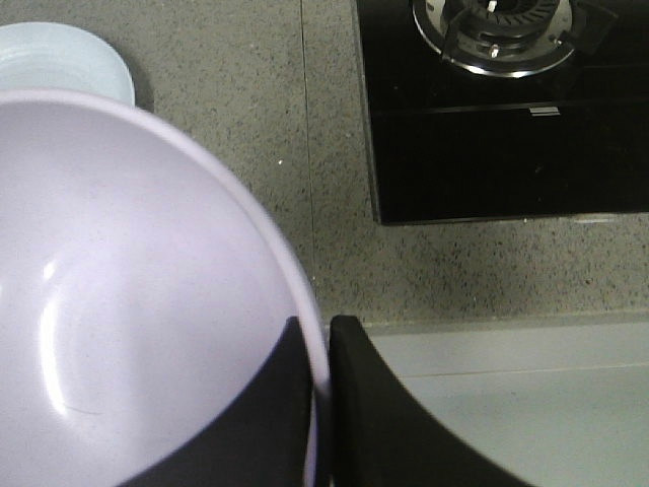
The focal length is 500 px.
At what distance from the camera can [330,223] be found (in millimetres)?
431

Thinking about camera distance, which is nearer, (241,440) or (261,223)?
(241,440)

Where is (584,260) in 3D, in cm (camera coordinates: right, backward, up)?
(21.0, -41.5, -3.0)

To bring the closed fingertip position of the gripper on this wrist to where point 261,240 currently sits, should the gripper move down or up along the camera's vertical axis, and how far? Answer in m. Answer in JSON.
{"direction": "up", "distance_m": 0.025}

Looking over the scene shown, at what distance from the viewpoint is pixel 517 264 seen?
1.358 feet

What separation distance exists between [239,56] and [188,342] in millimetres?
422

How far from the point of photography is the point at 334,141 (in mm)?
470

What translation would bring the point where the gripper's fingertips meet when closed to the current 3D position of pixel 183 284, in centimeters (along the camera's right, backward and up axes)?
(-4.3, -3.2, 1.2)

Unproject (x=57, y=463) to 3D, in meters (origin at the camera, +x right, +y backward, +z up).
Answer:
(-0.079, -0.149, -0.070)

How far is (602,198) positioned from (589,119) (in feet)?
0.277

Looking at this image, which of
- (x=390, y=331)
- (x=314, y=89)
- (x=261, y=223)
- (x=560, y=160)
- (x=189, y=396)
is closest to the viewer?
(x=261, y=223)

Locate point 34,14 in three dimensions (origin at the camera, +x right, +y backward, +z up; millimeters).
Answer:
(-313, -551, 225)

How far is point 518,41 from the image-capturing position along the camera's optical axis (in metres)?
0.501

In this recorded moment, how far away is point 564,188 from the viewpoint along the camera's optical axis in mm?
442

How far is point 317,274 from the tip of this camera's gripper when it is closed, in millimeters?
290

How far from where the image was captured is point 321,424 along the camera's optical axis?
0.332ft

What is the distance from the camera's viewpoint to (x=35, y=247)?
15.7cm

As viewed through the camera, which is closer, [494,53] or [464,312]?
[464,312]

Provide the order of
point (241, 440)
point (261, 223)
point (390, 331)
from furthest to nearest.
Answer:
point (390, 331), point (261, 223), point (241, 440)

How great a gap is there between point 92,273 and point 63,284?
1.1 cm

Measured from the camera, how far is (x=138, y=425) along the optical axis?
154mm

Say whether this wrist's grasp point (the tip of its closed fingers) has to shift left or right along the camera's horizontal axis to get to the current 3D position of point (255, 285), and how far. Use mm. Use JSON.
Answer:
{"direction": "left", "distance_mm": 20}

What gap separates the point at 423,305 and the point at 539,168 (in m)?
0.168

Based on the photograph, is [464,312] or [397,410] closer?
[397,410]

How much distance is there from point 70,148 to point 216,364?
2.88 inches

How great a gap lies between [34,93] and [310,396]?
0.097 m

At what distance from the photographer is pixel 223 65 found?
0.513 m
